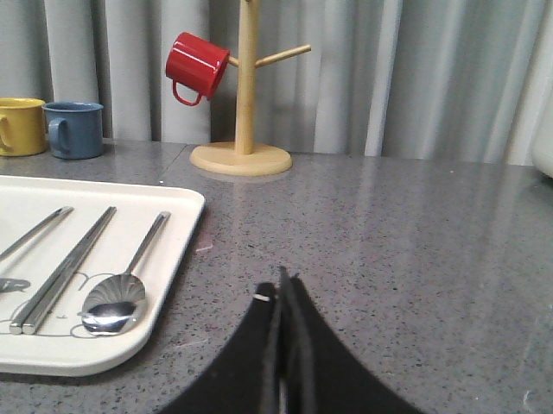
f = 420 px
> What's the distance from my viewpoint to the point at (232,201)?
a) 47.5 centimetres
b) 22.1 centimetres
a)
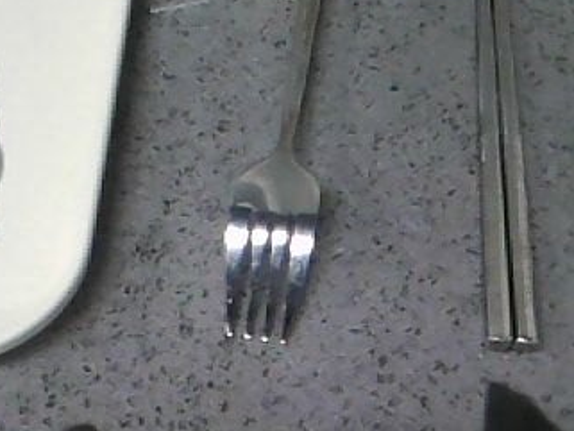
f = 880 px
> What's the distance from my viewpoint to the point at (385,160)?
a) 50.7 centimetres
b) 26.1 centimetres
b)
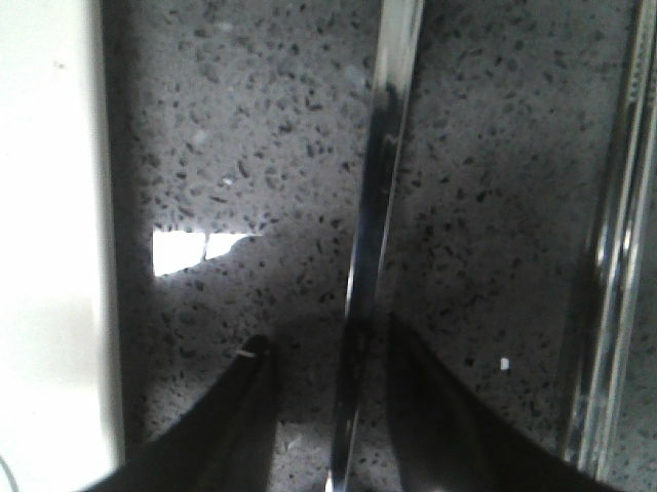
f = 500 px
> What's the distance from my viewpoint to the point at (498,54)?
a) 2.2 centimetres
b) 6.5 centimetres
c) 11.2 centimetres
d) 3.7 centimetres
c)
